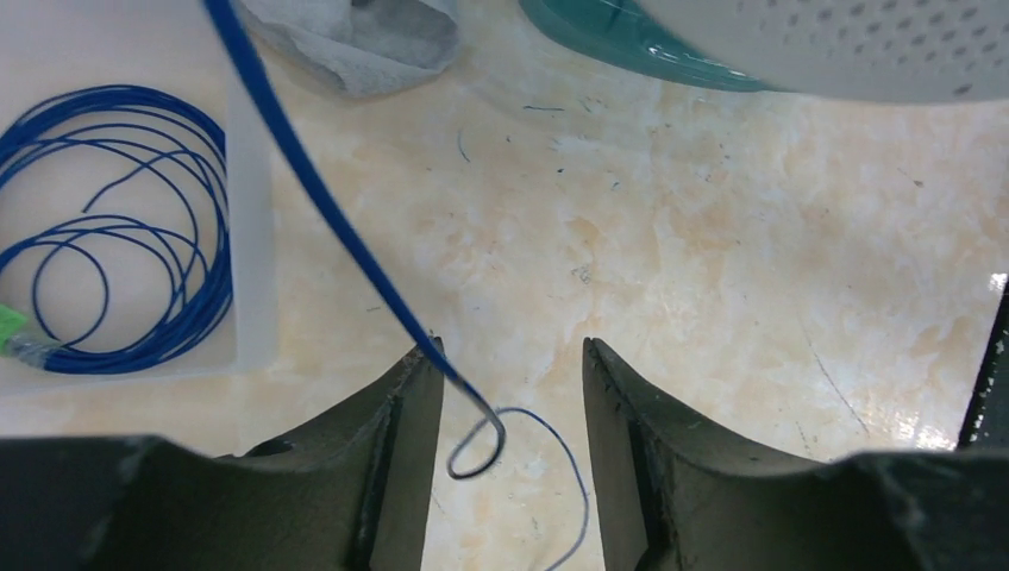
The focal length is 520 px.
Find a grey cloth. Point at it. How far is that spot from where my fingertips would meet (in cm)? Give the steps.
Where the fingertips would meet: at (512, 352), depth: about 14.9 cm
Grey cloth: at (376, 46), depth: about 28.0 cm
Ahead = object depth - fingertip depth = 28.0 - 14.9 = 13.1 cm
Right of the fingertips: about -7.5 cm
Down from the fingertips: about -15.0 cm
Straight-line distance = sqrt(ahead^2 + right^2 + down^2) = sqrt(13.1^2 + (-7.5)^2 + (-15.0)^2) = 21.3 cm
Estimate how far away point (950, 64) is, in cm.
9.3
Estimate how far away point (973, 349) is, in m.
0.34
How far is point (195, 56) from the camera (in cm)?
27.1
